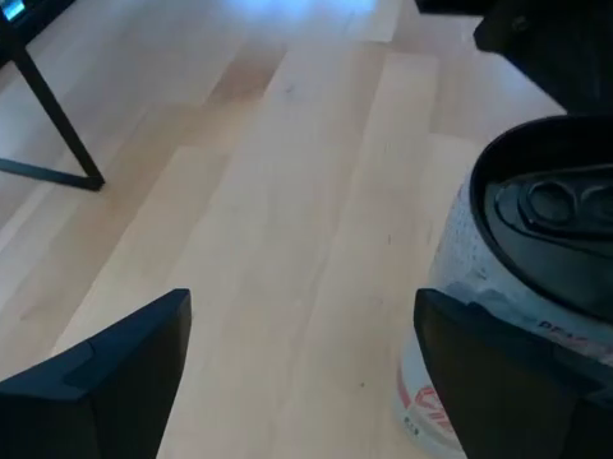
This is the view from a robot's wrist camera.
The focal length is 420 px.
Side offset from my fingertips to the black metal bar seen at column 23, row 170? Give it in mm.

Maybe 204 millimeters left.

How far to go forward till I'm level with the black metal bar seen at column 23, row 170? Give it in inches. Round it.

About 9 inches, forward only.

